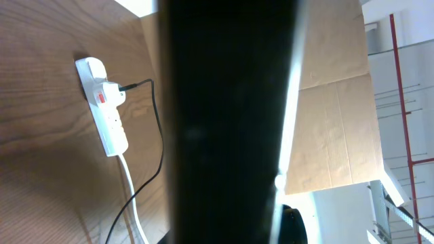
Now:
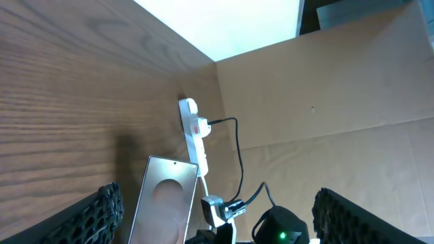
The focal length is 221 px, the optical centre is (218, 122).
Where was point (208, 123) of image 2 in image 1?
[120, 89]
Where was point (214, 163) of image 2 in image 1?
[139, 138]
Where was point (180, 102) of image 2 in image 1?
[77, 62]
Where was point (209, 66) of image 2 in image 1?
[131, 22]
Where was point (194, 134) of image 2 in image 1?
[99, 103]
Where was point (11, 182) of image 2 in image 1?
out of view
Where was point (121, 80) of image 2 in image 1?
out of view
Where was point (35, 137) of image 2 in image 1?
out of view
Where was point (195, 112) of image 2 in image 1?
[102, 75]
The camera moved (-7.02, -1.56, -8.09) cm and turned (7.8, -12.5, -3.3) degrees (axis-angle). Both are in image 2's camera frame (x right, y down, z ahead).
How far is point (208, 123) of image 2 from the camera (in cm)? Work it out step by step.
Same point in image 1: (120, 89)
Lens distortion: small
Corrected for the turn = (120, 89) rotated by (-7.8, 12.5, 3.3) degrees = (175, 117)
Shift in x = 175 - 208 = -33 px
Pixels from centre = 175 - 218 = -43 px
Depth = (focal length * move right - pixels from centre * move ahead) / shift = (221 * (-7.02) - (-43) * (-8.09)) / (-33) = (-1551.42 - 347.87) / (-33) = -1899.29 / (-33) = 57.6 cm
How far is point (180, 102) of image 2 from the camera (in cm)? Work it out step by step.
Same point in image 1: (77, 62)
Lens distortion: small
Corrected for the turn = (77, 62) rotated by (-7.8, 12.5, 3.3) degrees = (142, 92)
Shift in x = 142 - 180 = -38 px
Pixels from centre = 142 - 218 = -76 px
Depth = (focal length * move right - pixels from centre * move ahead) / shift = (221 * (-7.02) - (-76) * (-8.09)) / (-38) = (-1551.42 - 614.84) / (-38) = -2166.26 / (-38) = 57.0 cm
